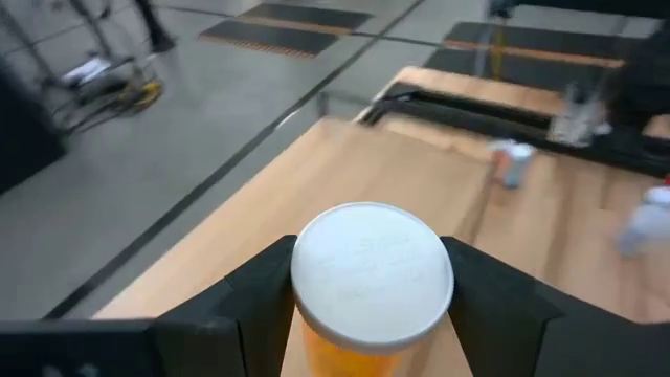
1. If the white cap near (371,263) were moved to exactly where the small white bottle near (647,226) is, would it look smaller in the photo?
yes
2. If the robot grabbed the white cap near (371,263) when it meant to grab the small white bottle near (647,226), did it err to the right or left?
left
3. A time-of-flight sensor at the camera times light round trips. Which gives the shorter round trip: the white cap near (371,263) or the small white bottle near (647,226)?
the white cap
